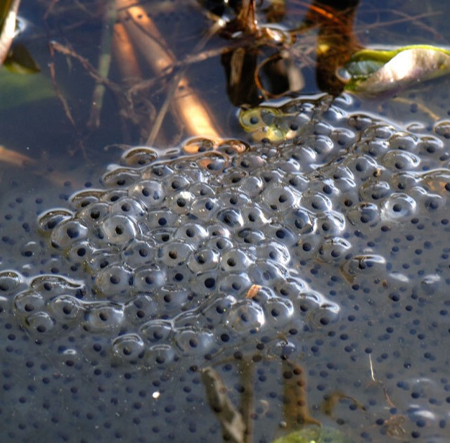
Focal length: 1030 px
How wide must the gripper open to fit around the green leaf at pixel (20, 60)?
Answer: 8 mm
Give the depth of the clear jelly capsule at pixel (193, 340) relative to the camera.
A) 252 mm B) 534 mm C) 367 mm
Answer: A
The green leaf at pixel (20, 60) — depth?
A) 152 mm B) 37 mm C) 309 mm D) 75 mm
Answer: C
